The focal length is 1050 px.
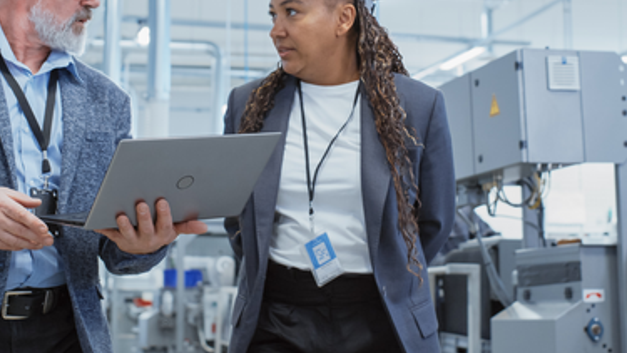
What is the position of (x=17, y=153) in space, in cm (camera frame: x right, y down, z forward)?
(-45, -4, 158)

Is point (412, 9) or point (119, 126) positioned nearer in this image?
point (119, 126)

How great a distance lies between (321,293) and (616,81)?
103 inches

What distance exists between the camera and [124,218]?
1.44 meters

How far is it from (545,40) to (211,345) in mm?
8975

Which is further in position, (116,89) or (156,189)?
(116,89)

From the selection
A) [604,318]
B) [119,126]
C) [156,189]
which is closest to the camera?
[156,189]

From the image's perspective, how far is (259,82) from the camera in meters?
2.03

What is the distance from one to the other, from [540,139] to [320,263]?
7.73 feet

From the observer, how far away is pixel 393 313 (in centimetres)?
176

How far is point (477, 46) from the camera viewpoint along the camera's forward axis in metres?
12.6

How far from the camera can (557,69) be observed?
13.1ft

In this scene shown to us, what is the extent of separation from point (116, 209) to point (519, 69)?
2813 mm

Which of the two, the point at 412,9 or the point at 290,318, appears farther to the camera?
the point at 412,9

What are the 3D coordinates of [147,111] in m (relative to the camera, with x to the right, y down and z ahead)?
(-1.37, -0.54, 8.62)

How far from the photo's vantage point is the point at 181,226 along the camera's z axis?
5.24 ft

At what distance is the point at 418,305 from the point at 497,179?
2.56 m

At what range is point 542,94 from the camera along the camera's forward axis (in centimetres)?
396

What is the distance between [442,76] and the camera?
17194 mm

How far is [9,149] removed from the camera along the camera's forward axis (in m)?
1.54

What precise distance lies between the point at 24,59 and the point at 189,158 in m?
0.44

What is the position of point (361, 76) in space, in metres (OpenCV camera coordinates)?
(0.09, -0.18, 1.92)

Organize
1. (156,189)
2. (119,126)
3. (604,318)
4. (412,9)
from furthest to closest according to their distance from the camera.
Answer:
(412,9) → (604,318) → (119,126) → (156,189)
